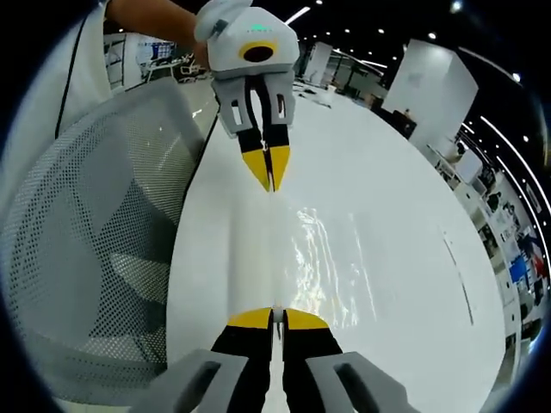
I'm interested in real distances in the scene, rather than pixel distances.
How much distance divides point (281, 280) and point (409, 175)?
0.607m

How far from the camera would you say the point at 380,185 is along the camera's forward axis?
38.0 centimetres

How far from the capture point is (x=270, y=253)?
0.207 m

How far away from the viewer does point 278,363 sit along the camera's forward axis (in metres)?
0.133

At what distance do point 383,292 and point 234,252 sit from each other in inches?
8.05

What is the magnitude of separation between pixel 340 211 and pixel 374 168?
0.259m

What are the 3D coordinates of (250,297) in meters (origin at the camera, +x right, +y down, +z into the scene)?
(-0.027, 0.078, 0.171)

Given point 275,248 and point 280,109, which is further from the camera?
point 275,248

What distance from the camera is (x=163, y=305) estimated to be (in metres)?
0.153

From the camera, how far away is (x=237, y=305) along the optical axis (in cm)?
16.2

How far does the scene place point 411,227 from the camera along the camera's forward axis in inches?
12.28

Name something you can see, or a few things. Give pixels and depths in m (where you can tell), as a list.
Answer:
- bag [323, 257]: 0.219 m
- chair [85, 224]

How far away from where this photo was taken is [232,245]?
0.202 metres

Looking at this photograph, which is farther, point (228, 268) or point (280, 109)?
point (228, 268)

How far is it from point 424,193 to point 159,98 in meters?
0.758

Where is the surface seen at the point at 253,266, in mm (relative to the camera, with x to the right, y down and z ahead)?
(-25, 50, 193)

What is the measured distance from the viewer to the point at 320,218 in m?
0.260

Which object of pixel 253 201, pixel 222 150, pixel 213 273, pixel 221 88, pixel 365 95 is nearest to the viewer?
pixel 221 88
